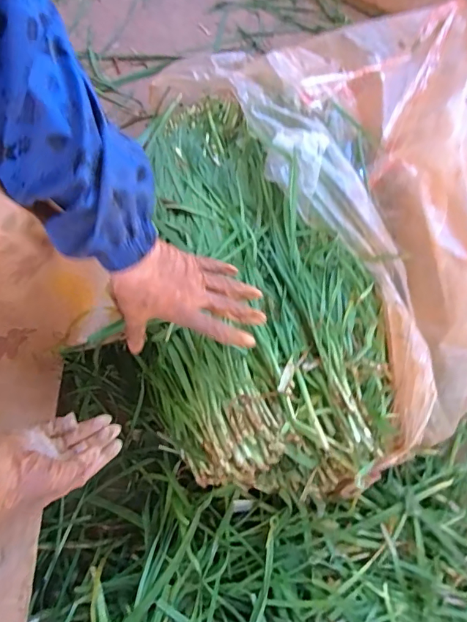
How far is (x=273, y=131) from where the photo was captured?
0.602 m

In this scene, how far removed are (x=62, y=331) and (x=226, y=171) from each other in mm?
327

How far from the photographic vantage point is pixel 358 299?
551 millimetres

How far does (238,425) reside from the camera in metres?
0.471

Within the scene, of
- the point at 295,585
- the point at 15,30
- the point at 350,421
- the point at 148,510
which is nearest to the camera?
the point at 15,30

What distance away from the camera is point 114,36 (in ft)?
2.471

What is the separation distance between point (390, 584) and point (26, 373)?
533mm

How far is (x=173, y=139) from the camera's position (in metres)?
0.659

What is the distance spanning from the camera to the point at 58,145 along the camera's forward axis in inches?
11.86

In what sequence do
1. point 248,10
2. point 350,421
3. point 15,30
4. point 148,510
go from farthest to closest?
point 248,10
point 148,510
point 350,421
point 15,30

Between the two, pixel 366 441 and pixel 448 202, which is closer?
pixel 366 441

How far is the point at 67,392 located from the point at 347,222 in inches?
18.35

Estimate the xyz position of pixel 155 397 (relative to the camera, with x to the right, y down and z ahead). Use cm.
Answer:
(-11.1, 11.9, 64.7)

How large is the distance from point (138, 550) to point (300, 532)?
0.219m

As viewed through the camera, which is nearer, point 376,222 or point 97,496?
point 376,222

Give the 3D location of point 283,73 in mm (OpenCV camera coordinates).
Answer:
(77, -363, 625)

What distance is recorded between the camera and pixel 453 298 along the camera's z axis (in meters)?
0.565

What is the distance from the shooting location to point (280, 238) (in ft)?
1.982

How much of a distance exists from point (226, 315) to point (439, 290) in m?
0.312

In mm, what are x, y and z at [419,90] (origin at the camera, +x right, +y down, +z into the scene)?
(298, -354, 652)

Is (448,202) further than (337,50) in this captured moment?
No

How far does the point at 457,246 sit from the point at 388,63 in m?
0.322

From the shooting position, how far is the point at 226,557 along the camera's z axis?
0.574 m
